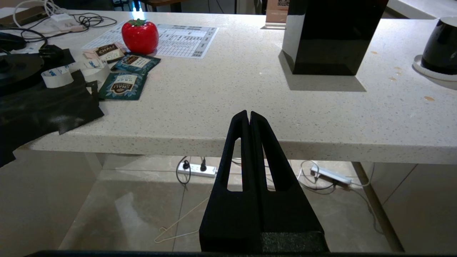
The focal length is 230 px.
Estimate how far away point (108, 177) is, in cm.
138.7
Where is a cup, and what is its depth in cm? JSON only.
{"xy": [440, 46], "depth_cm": 44.9}
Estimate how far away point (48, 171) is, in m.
1.040
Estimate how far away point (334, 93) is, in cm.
42.9
